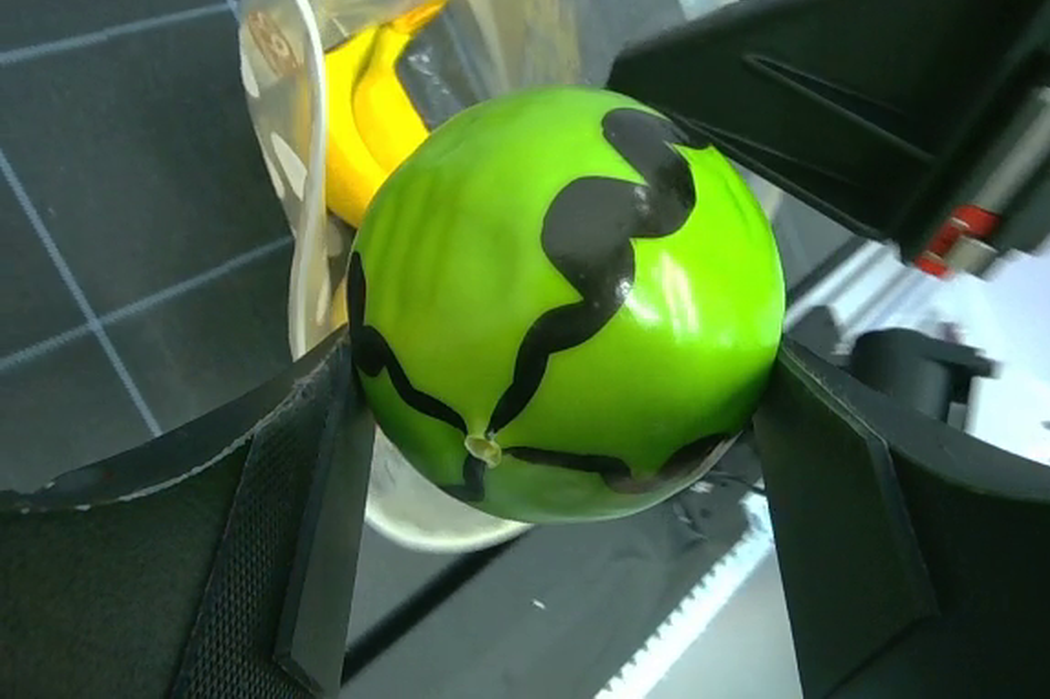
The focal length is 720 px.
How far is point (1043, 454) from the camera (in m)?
0.349
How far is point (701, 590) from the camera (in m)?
0.454
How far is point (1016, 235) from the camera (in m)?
0.150
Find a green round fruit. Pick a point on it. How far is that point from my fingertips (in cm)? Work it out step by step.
Where the fingertips would meet: at (570, 351), depth ≈ 14.9 cm
Green round fruit: at (567, 286), depth ≈ 10.2 cm
Forward = object depth - fingertip depth = 10.2 - 14.9 = -4.7 cm
Right of the fingertips ≈ 0.1 cm
Down from the fingertips ≈ -1.5 cm
Straight-line distance = sqrt(forward^2 + right^2 + down^2) = sqrt((-4.7)^2 + 0.1^2 + (-1.5)^2) = 4.9 cm
